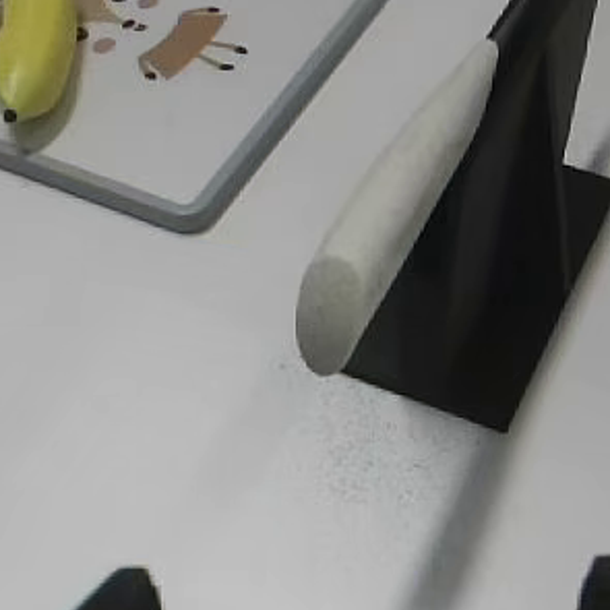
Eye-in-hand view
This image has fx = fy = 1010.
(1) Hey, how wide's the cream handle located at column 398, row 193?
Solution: 0.9 in
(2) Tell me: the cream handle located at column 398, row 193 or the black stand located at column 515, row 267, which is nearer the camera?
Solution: the cream handle
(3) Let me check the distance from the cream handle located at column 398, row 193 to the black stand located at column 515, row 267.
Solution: 6.3 in
